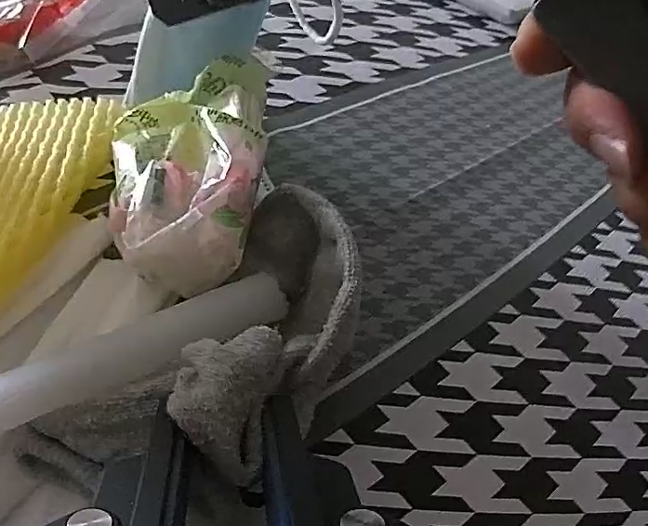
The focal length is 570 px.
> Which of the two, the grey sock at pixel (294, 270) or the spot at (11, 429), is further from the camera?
the grey sock at pixel (294, 270)
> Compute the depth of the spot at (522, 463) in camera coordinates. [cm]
14.1 centimeters
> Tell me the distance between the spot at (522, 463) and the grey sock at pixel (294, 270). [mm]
81 millimeters
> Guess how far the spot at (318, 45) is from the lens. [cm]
28.8 centimeters
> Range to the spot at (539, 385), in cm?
15.9 centimeters
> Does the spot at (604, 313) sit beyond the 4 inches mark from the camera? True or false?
true
